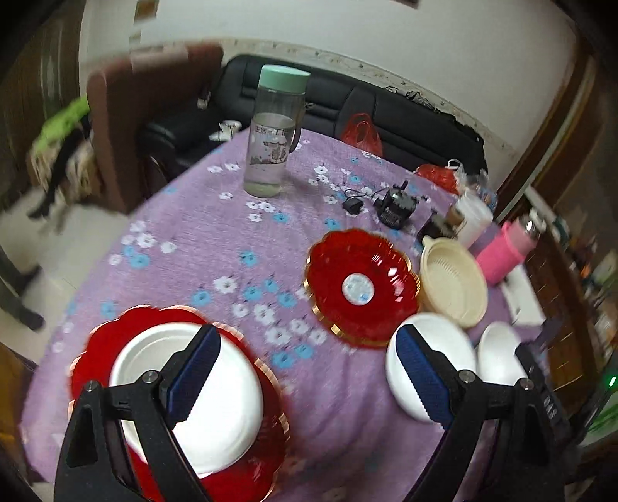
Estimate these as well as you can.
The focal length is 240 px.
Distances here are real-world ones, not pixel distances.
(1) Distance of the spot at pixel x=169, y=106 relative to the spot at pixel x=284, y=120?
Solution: 1251 millimeters
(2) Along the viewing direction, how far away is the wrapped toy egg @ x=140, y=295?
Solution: No wrapped toy egg in this image
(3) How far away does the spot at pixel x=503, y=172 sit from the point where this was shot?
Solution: 1324 millimeters
